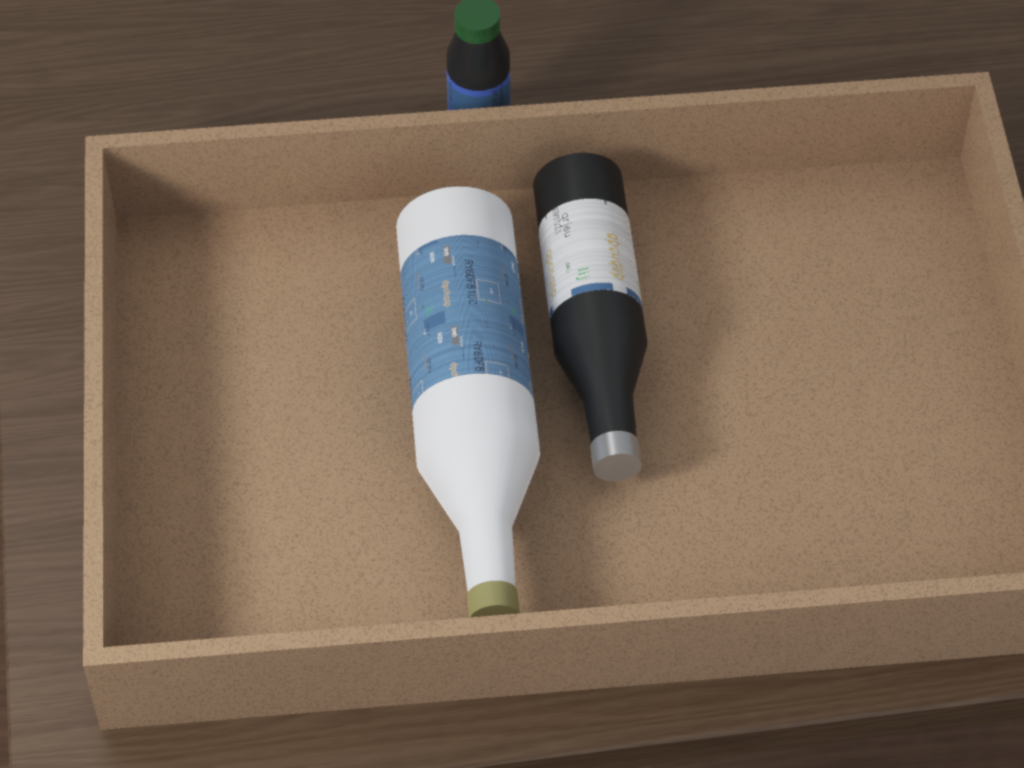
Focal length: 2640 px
Is it the case that point [1003, 726] lies farther from the camera than point [240, 301]?
Yes
How far off is the bottle at [594, 300] from whoever took this picture?
Approx. 1.66 m
Please report the distance between the lens and point [351, 467].
Approx. 1.66 m
What's the length of the vector from point [481, 9] to the bottle at [594, 300]?
Approx. 0.21 m
In three-dimensional space, how far apart are point [351, 467] and point [6, 498]?
Approx. 0.22 m
